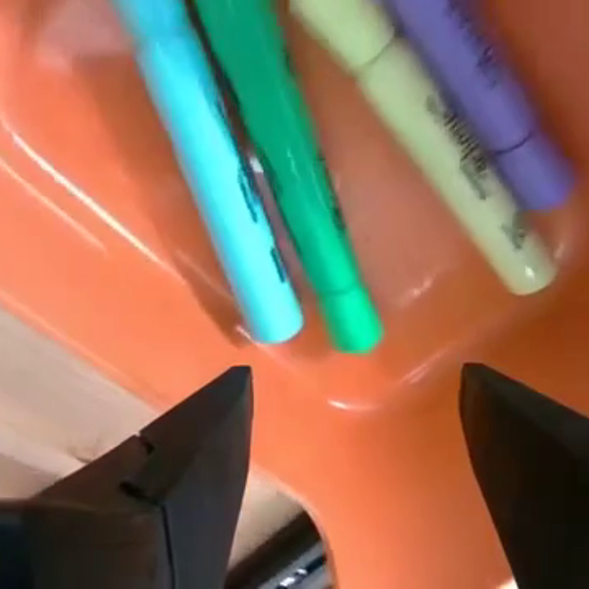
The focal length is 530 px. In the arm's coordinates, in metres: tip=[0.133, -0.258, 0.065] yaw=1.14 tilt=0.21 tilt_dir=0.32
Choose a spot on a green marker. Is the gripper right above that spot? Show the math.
Green marker: pixel (231, 35)
Where the gripper would land: (322, 266)
Offset right in the picture: about -0.022 m
Offset up in the picture: about 0.062 m
Picture right, in the arm's axes = (cos(yaw), sin(yaw)) = (cos(1.14), sin(1.14)) = (0.418, 0.909)
Picture up, in the arm's axes = (-sin(yaw), cos(yaw)) = (-0.909, 0.418)
Move = offset right * picture right + offset up * picture up = -0.022 * (0.418, 0.909) + 0.062 * (-0.909, 0.418) = (-0.066, 0.006) m
Goal = tip + move = (0.133, -0.258) + (-0.066, 0.006) = (0.067, -0.252) m
Length of the move = sqrt((-0.066)^2 + 0.006^2) = 0.066 m
Lined up (within 0.02 m)? 0.066 >= 0.02, so no
